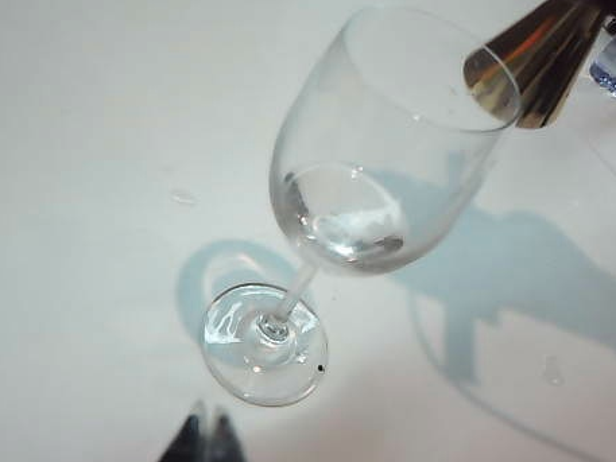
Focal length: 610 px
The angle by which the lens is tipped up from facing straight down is 42 deg.
